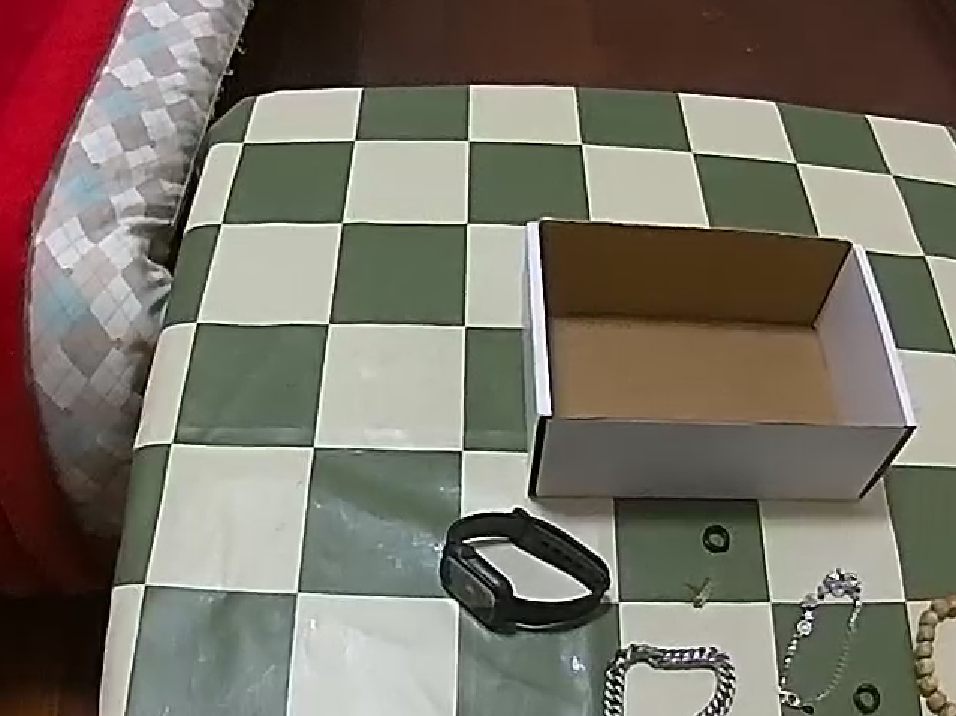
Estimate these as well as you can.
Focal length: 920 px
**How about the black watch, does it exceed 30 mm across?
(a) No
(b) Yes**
(b)

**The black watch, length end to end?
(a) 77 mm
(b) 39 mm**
(a)

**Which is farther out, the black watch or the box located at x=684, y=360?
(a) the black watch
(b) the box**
(b)

